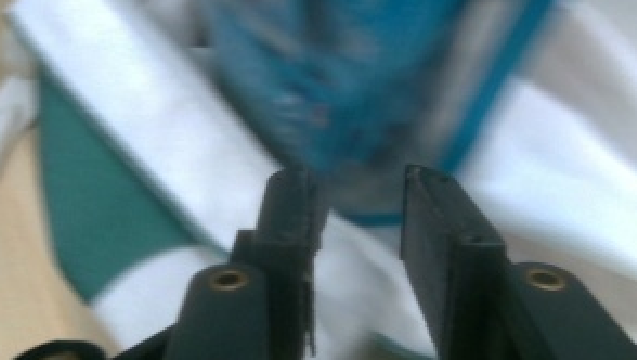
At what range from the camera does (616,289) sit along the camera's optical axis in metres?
0.190

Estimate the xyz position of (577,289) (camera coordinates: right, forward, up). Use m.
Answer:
(0.037, 0.068, -0.016)

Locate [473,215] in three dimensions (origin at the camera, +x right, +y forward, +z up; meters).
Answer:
(0.027, 0.082, -0.006)

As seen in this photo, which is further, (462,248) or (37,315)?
(37,315)

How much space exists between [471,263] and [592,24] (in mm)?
254

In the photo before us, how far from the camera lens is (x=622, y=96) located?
0.790ft

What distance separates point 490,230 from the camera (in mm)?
77

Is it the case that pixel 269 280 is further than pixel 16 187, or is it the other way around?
pixel 16 187

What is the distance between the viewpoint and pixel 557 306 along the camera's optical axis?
0.064 metres

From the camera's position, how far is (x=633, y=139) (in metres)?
0.232

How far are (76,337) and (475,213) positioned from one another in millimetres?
163

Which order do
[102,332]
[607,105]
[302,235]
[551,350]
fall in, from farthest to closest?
1. [607,105]
2. [102,332]
3. [302,235]
4. [551,350]

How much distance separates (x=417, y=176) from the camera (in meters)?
0.097

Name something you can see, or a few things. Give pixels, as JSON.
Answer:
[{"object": "pouch", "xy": [375, 42]}]

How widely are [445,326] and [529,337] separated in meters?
0.017

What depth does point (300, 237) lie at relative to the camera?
0.077m

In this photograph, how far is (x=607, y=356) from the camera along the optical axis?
5.5cm

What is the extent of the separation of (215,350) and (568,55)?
10.43 inches
